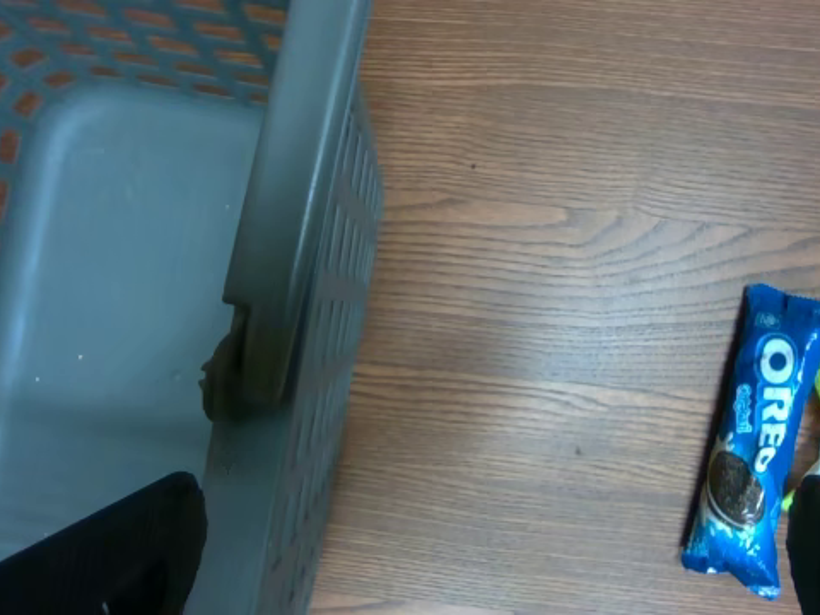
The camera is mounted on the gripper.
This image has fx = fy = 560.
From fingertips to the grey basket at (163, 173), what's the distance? 387mm
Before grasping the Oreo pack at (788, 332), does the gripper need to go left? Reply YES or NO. NO
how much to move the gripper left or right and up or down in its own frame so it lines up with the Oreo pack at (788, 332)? 197mm to the right, 102mm down
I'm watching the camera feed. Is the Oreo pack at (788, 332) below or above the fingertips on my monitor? above
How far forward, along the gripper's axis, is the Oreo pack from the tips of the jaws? 250mm
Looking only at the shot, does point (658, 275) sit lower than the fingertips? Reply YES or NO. NO
